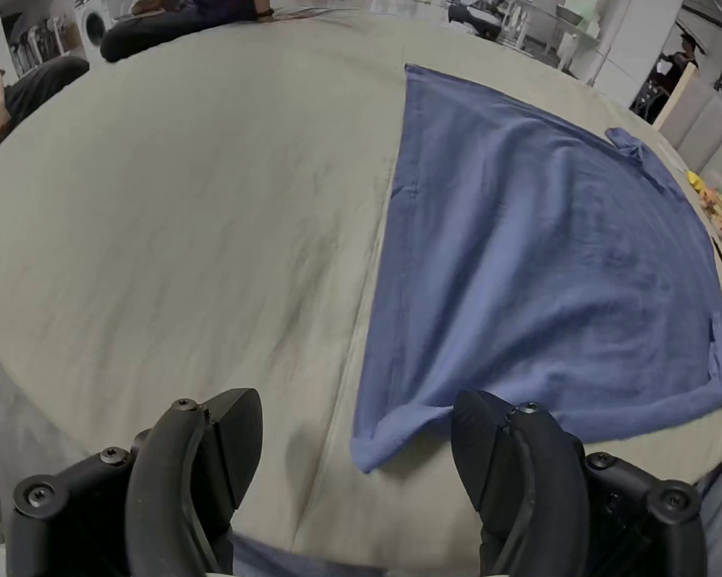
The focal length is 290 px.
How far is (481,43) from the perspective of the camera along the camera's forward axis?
1.870 ft

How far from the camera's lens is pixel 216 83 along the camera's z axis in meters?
0.288

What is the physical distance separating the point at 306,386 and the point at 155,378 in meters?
0.089

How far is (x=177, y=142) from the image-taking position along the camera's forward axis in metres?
0.223

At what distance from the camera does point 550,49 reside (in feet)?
8.893

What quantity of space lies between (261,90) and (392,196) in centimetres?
23.2

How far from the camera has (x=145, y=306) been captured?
0.494 ft

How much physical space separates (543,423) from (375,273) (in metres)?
0.131

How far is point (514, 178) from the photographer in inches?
9.85

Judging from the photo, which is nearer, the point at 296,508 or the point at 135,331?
the point at 296,508

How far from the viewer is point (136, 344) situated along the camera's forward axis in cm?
14.0

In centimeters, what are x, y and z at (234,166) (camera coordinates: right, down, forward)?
(-10.7, -10.1, 21.2)

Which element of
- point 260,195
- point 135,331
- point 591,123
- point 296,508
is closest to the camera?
point 296,508

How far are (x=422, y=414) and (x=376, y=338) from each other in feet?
0.162

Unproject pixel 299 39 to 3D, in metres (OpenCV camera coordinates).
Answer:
(-0.117, -0.470, 0.401)

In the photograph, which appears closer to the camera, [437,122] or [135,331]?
[135,331]

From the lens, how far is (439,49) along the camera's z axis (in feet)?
1.482

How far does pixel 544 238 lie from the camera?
21.7 centimetres

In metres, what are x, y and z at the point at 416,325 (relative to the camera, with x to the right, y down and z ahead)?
(0.033, 0.022, 0.169)

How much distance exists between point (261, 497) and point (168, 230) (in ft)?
0.603

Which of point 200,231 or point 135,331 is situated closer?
point 135,331

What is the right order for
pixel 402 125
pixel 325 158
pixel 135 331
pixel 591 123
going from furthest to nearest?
pixel 591 123, pixel 402 125, pixel 325 158, pixel 135 331

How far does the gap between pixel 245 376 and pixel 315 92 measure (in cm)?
31.2
